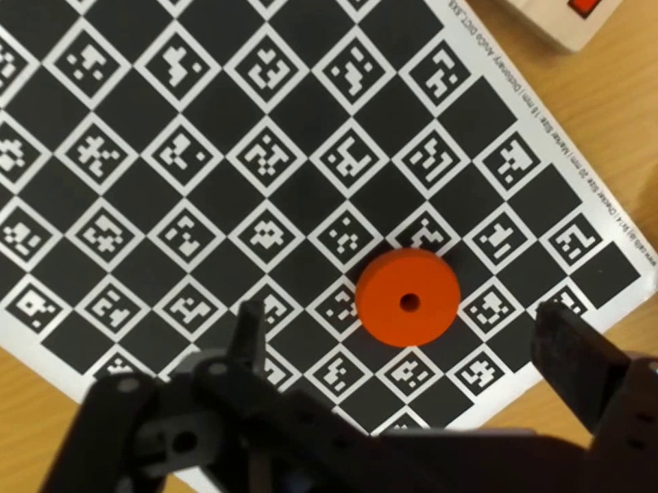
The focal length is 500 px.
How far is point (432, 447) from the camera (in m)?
0.092
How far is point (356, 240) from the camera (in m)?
0.181
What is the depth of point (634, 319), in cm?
20.7
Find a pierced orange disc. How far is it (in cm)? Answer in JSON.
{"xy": [395, 282], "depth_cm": 17.5}
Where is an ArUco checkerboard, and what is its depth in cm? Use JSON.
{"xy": [304, 259], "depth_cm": 18.3}
